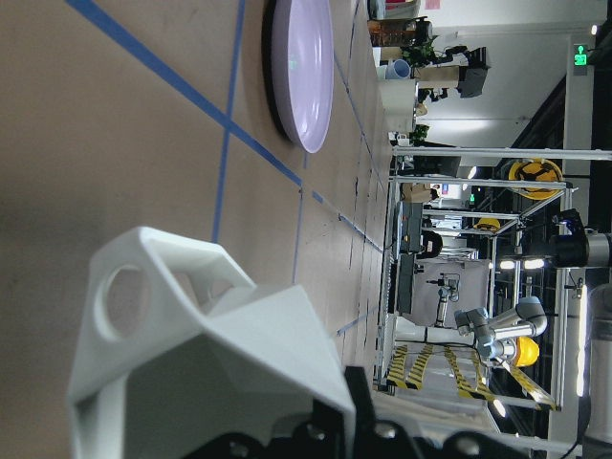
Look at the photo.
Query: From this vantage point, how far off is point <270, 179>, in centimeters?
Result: 46.1
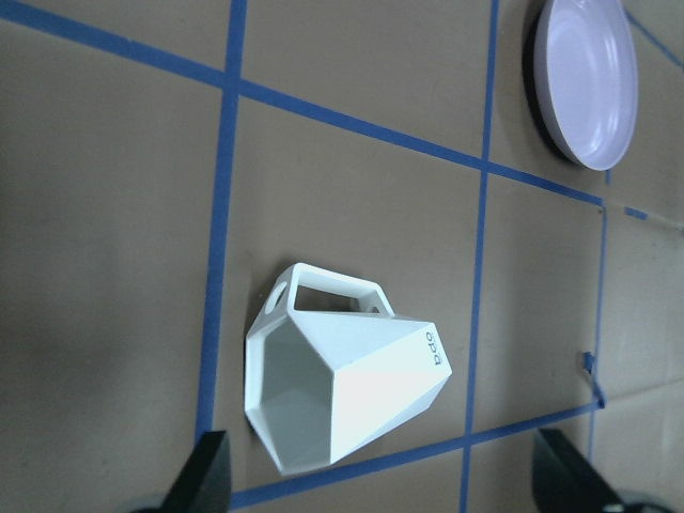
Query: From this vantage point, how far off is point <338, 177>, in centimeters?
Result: 32.4
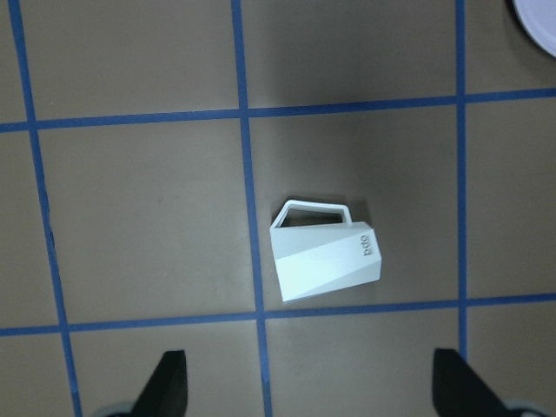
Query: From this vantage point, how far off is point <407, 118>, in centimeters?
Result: 44.5
